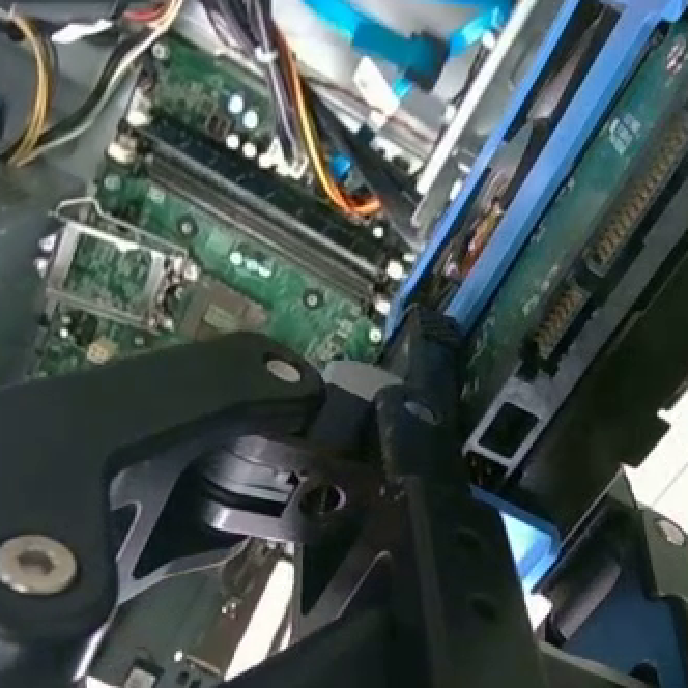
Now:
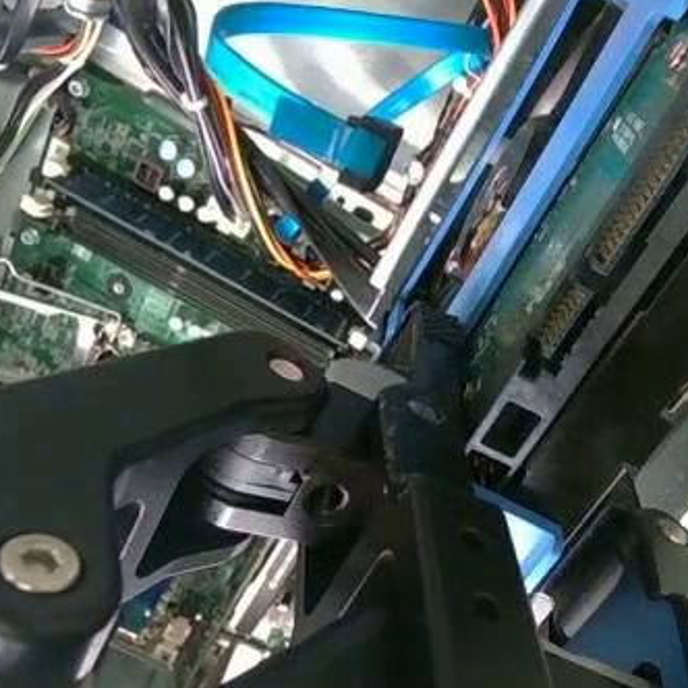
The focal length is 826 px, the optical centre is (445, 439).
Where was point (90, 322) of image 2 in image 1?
[161, 257]
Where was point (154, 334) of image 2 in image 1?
[215, 270]
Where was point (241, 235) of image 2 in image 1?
[297, 176]
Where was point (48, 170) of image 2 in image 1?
[134, 120]
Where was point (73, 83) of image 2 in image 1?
[157, 47]
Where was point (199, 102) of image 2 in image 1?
[271, 54]
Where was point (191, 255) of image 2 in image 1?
[253, 194]
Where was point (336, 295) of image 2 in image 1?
[377, 231]
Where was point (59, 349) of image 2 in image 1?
[131, 283]
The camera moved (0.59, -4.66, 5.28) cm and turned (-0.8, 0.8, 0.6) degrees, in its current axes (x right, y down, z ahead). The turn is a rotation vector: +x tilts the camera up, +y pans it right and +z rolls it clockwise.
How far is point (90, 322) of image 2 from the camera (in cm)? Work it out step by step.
Same point in image 1: (161, 257)
Lens distortion: small
Without the rotation = (161, 257) rotated by (0.8, -0.8, -0.6) degrees = (145, 247)
Parallax in y = 247 - 322 = -75 px
Pixels from centre = 247 - 439 = -192 px
Depth = (focal length * move down - pixels from centre * move ahead) / parallax = (826 * (-4.66) - (-192) * 5.28) / (-75) = (-3849.16 - (-1013.76)) / (-75) = -2835.4 / (-75) = 37.8 cm
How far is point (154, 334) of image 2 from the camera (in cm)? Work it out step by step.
Same point in image 1: (215, 270)
Lens distortion: small
Without the rotation = (215, 270) rotated by (0.8, -0.8, -0.6) degrees = (200, 260)
Parallax in y = 260 - 334 = -74 px
Pixels from centre = 260 - 439 = -179 px
Depth = (focal length * move down - pixels from centre * move ahead) / parallax = (826 * (-4.66) - (-179) * 5.28) / (-74) = (-3849.16 - (-945.12)) / (-74) = -2904.04 / (-74) = 39.2 cm
